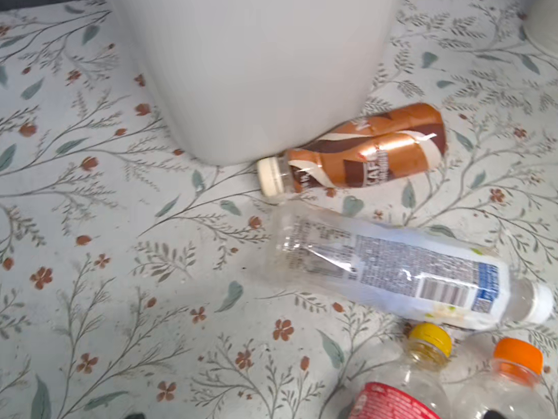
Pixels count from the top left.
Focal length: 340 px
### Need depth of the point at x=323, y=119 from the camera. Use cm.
31.3

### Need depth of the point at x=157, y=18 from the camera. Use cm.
20.3

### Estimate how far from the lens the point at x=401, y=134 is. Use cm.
28.5

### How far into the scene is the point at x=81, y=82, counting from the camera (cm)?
39.6

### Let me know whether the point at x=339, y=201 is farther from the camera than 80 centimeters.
No

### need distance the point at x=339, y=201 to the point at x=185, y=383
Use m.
0.194

